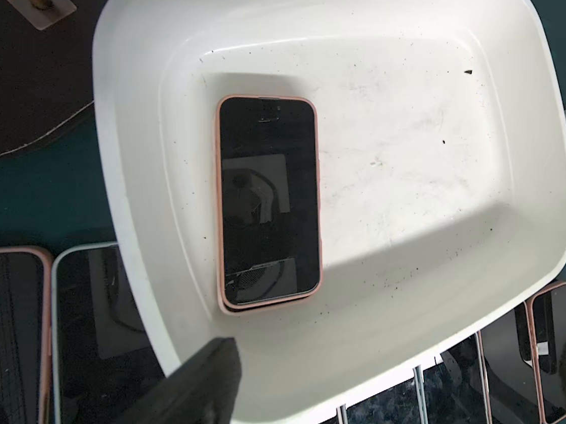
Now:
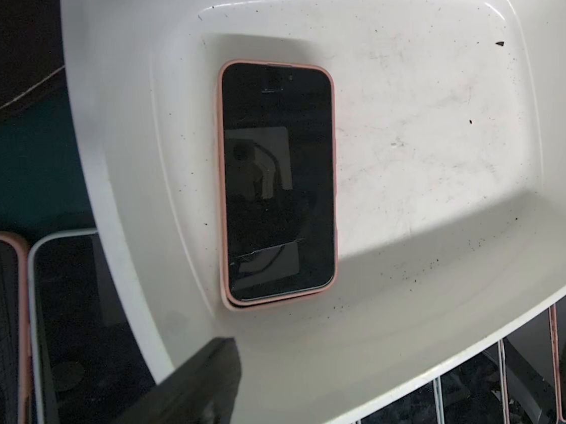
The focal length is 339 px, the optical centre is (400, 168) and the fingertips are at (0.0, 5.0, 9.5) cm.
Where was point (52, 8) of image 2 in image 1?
[83, 60]
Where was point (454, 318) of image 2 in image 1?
[432, 318]
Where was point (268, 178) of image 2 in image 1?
[267, 204]
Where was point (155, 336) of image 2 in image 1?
[163, 332]
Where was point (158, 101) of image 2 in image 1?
[165, 132]
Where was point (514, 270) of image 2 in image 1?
[488, 275]
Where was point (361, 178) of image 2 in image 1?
[343, 195]
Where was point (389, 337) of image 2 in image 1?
[373, 337]
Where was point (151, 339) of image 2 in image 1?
[160, 334]
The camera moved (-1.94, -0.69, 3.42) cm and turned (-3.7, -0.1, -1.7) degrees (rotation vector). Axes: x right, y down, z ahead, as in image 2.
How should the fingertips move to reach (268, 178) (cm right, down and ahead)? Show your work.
Match in image 1: (267, 204)
Lens distortion: small
Corrected for the turn = (267, 204) rotated by (3.7, 0.1, 1.7) degrees = (268, 178)
Shift in x = 268 − 268 = 0 px, too small to triangulate
Depth ≈ 21.9 cm
Right of the camera = (x − centre x) × depth / focal length = (268 − 400) × 21.9 / 339 = -8.5 cm
Down from the camera = (y − centre y) × depth / focal length = (178 − 168) × 21.9 / 339 = 0.6 cm
From the fingertips = (right, down, depth) − fingertips = (-8.5, 0.6, 21.9) − (0.0, 5.0, 9.5) = (-8.5, -4.4, 12.4) cm
Would the fingertips close on that exact spot? no
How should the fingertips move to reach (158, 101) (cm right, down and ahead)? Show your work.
Match in image 1: (165, 132)
Lens distortion: small
Corrected for the turn = (165, 132) rotated by (3.7, 0.1, 1.7) degrees = (165, 103)
Shift in x = 165 − 158 = 7 px, too small to triangulate
Depth ≈ 20.8 cm
Right of the camera ≈ -14.9 cm
Down from the camera ≈ -3.9 cm
From the fingertips = (right, down, depth) − fingertips = (-14.9, -3.9, 20.8) − (0.0, 5.0, 9.5) = (-14.9, -8.9, 11.3) cm
Would the fingertips close on that exact spot? no
